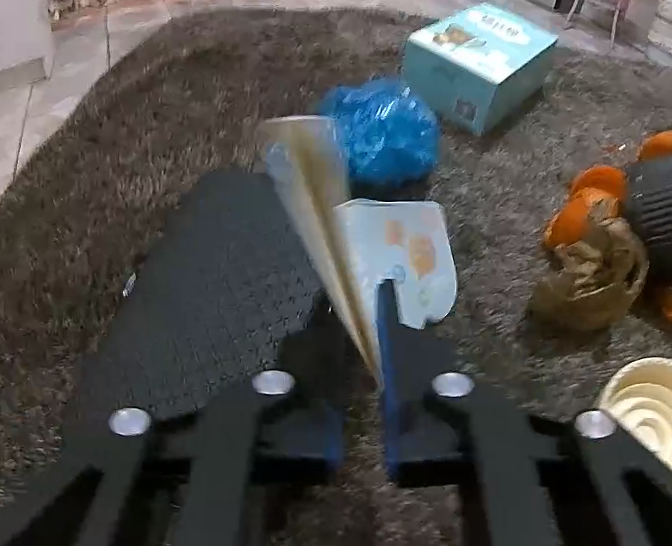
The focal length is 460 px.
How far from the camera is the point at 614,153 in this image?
271 millimetres

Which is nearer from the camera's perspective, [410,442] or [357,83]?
[410,442]

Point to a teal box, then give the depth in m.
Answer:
(477, 65), 0.246 m

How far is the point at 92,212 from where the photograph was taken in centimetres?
21.0

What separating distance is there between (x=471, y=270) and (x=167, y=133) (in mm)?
190

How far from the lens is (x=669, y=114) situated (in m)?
0.307

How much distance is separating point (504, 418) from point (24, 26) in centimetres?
174.6

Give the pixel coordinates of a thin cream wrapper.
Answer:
[317, 214]

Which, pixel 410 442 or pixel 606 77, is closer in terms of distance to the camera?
pixel 410 442

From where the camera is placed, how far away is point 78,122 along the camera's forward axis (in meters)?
0.258

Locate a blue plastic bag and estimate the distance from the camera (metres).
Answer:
(384, 140), 0.205 metres

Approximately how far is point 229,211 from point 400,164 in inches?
3.30

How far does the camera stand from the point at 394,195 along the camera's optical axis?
0.234 m

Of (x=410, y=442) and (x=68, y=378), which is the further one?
(x=68, y=378)

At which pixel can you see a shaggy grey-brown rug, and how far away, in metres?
[213,65], 0.302 metres

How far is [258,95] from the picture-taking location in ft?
0.931

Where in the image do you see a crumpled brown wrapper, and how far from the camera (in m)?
(585, 281), 0.163 m

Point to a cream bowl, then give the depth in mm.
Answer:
(664, 416), 150 mm

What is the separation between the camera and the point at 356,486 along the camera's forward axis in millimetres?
144

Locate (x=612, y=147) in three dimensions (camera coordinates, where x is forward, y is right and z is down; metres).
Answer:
(0.275, 0.196, -0.081)

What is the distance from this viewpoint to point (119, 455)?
6.5cm

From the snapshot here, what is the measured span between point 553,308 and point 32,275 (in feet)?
0.755

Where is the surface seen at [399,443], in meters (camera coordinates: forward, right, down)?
(0.074, 0.010, 0.029)
